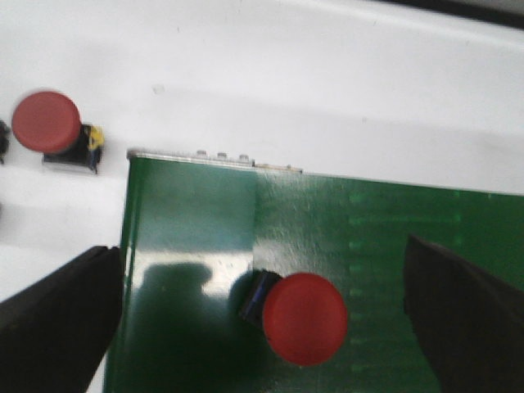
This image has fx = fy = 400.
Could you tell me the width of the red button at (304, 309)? Around 3.8cm.
